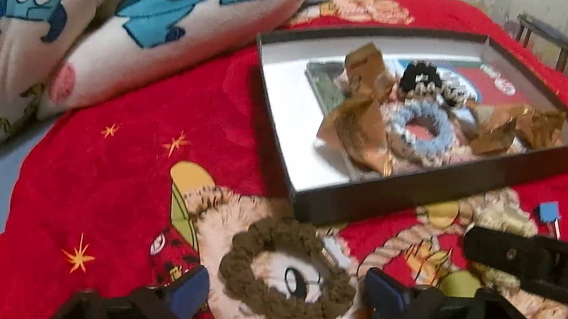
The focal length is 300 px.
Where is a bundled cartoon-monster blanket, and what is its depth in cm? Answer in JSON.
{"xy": [136, 15], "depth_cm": 25.7}
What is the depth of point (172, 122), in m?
0.247
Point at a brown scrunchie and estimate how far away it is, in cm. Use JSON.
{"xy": [267, 234], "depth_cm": 16.3}
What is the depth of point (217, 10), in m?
0.269
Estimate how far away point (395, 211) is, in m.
0.178
